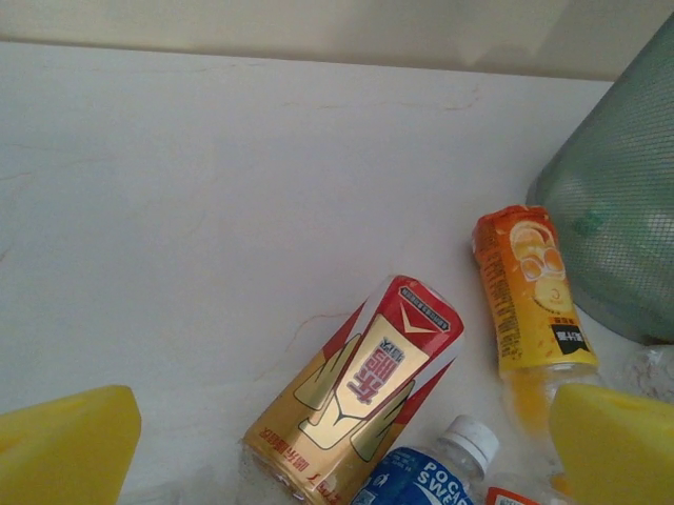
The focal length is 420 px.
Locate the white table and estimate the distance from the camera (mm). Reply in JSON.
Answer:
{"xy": [158, 210], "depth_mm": 320}

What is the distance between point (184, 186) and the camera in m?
0.34

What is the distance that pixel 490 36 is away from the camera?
0.47 m

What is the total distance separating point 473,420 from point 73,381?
0.804 ft

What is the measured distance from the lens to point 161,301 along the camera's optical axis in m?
0.29

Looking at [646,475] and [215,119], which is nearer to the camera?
[646,475]

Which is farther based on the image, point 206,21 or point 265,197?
point 206,21

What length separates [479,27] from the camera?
458mm

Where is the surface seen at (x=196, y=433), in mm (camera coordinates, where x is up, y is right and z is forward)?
(-111, -86, 251)

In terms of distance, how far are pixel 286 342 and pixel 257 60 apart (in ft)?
0.99

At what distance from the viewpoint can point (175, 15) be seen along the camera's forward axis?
385 millimetres

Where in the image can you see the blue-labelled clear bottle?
(416, 479)

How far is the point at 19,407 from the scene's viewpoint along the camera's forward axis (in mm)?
239

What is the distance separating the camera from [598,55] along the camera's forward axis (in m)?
0.52

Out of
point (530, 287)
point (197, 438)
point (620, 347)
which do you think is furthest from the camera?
point (620, 347)

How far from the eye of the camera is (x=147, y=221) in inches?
12.37

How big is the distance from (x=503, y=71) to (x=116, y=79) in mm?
444

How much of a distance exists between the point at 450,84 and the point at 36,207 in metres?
0.43

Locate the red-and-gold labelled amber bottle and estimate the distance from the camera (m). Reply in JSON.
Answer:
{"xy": [363, 405], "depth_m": 0.217}

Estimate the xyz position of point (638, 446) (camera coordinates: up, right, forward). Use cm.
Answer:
(-3.2, 5.0, 6.8)
